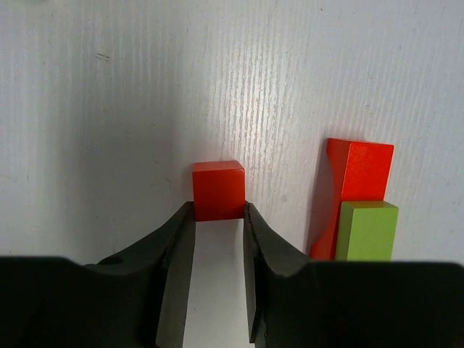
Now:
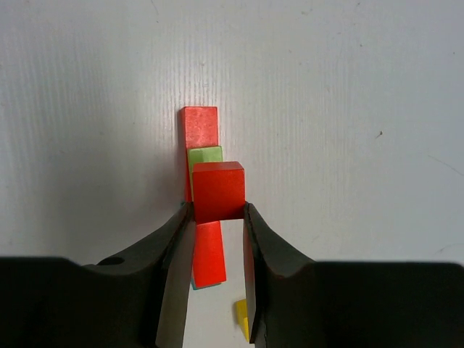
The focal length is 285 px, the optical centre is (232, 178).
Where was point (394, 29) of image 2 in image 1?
out of view
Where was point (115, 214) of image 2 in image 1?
[220, 266]
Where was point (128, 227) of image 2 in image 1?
[233, 283]
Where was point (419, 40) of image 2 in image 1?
out of view
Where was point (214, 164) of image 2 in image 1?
moved
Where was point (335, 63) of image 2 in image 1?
out of view
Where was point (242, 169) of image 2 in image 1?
moved
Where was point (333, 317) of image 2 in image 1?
on the gripper
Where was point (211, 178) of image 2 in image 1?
moved
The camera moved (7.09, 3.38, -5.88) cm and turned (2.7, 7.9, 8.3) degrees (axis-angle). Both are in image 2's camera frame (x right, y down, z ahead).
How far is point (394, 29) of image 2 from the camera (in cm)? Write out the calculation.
Same point in image 1: out of view, so can't triangulate
Depth ≈ 27.7 cm
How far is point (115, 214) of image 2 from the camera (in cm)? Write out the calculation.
Same point in image 1: (220, 266)
Lens distortion: small
Corrected for the turn = (220, 266) rotated by (-2.7, -7.9, -8.3) degrees = (194, 286)
Shift in x = 194 - 115 = 79 px
Pixels from centre = 194 - 232 = -38 px
Depth = (focal length · move right - pixels from centre · move ahead) / shift = (285 · 7.09 - (-38) · (-5.88)) / 79 = (2020.65 - 223.44) / 79 = 1797.21 / 79 = 22.7 cm
